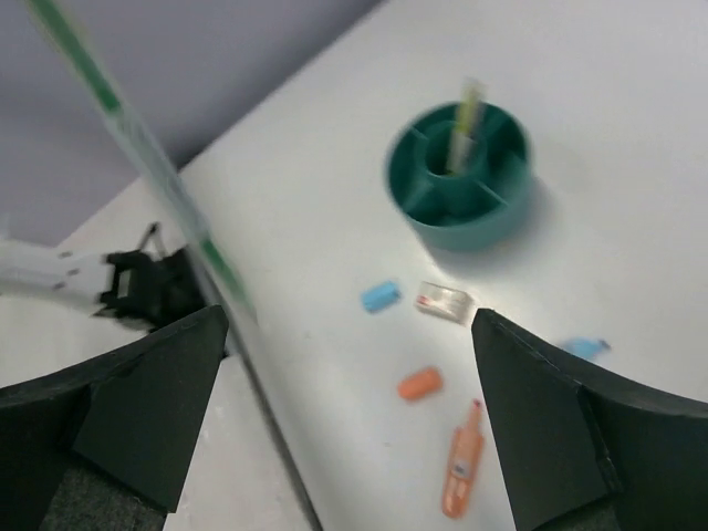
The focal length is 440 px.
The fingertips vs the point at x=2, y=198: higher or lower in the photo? In the photo, the fingertips appear lower than the point at x=2, y=198.
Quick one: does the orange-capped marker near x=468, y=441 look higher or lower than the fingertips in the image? The orange-capped marker near x=468, y=441 is lower in the image.
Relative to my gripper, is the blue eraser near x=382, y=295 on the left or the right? Going by the photo, right.
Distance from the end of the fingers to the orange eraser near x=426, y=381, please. Something like 34cm.
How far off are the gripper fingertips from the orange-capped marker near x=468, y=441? Estimated at 34cm.
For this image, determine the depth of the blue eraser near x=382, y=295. Somewhere near 51cm.
